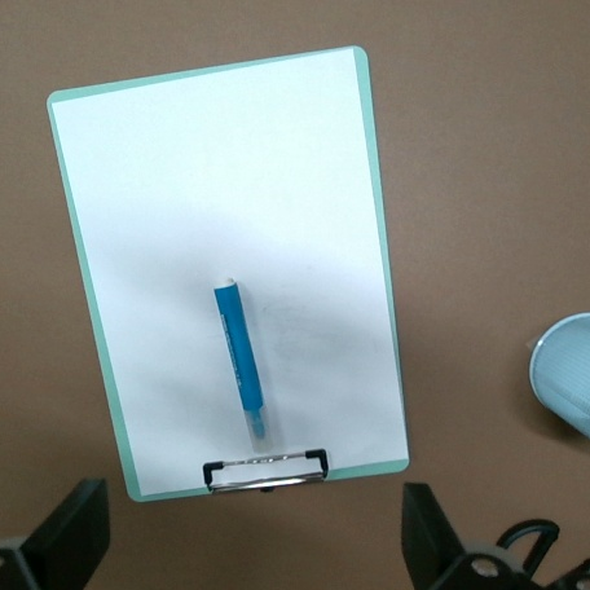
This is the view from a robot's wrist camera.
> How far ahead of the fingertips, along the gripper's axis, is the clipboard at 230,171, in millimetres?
204 mm
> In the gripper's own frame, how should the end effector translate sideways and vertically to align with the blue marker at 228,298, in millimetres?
33 mm to the left, 48 mm up
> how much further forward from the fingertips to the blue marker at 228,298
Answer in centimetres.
19.5 cm
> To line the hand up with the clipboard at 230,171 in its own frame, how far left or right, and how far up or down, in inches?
1.2 in to the left, 5.4 in up
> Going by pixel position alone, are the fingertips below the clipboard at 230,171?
yes
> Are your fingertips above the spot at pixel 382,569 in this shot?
yes
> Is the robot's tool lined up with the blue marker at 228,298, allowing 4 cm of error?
no
